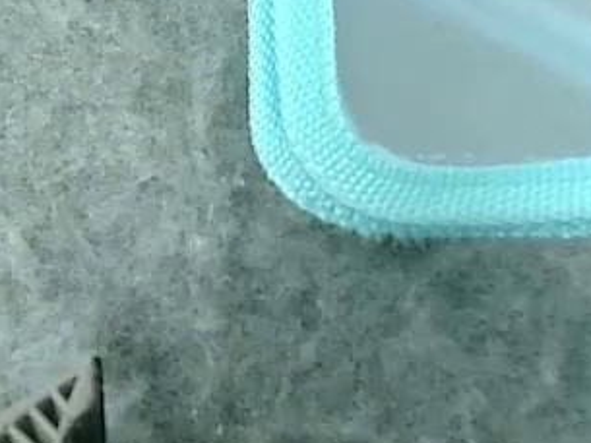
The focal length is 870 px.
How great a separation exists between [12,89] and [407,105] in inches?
2.99

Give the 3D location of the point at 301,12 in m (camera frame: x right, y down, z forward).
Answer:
(0.001, -0.036, 0.154)

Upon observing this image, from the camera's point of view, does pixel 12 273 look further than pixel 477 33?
No

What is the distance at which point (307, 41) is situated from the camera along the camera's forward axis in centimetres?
15.2

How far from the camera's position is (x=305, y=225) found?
0.527 ft

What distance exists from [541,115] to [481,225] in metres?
0.036

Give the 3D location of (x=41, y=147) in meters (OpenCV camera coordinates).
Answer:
(-0.048, -0.014, 0.163)

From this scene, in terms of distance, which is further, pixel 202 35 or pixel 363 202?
pixel 202 35

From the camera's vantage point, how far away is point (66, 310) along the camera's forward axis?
5.99 inches

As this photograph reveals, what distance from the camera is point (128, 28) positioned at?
0.173 m

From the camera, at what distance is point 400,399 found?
15.1cm

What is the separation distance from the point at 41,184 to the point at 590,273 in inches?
3.96

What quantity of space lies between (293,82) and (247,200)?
24mm

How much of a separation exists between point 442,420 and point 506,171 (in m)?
0.043

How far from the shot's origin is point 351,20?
0.577 feet

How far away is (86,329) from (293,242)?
40mm

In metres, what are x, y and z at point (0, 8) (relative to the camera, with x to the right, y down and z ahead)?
(-0.059, -0.043, 0.173)

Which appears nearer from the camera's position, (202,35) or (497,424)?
(497,424)

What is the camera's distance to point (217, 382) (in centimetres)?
15.0

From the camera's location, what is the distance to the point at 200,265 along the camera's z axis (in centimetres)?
15.7

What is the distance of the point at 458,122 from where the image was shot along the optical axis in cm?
16.9
